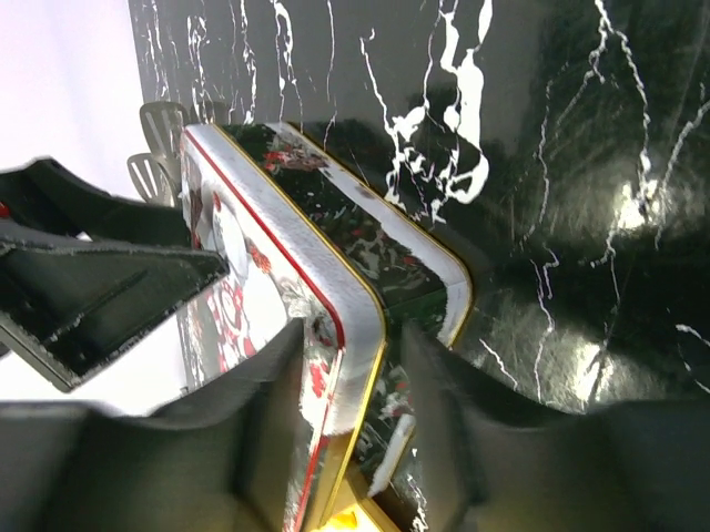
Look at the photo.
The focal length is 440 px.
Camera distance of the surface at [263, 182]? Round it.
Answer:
19 cm.
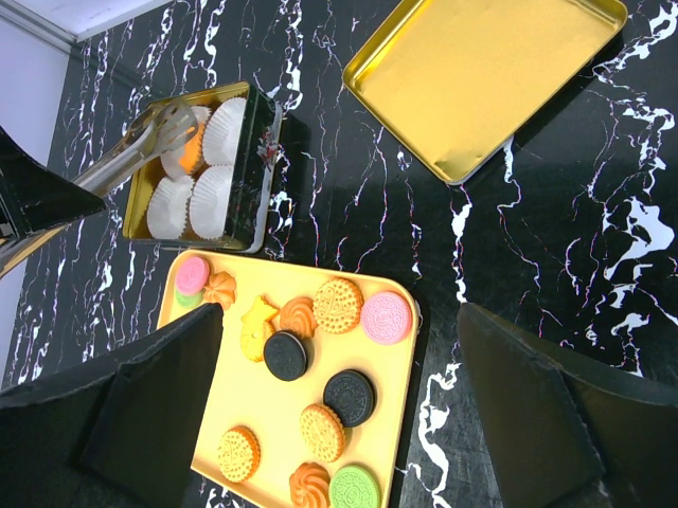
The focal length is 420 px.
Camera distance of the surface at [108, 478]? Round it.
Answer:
8 cm.
